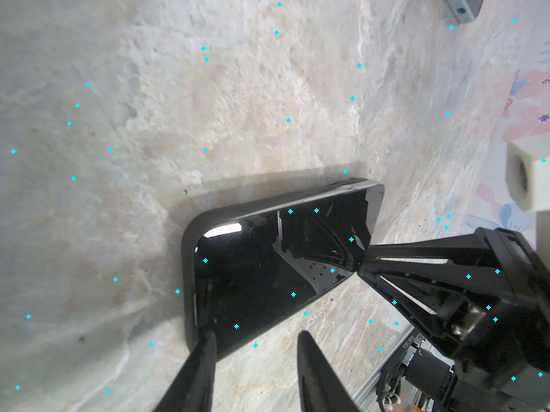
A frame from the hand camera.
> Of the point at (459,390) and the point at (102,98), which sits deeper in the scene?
The point at (459,390)
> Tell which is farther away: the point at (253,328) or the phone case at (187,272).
The point at (253,328)
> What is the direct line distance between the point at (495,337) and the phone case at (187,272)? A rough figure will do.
19cm
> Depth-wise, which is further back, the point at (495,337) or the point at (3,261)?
The point at (495,337)
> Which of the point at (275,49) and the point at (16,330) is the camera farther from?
The point at (275,49)
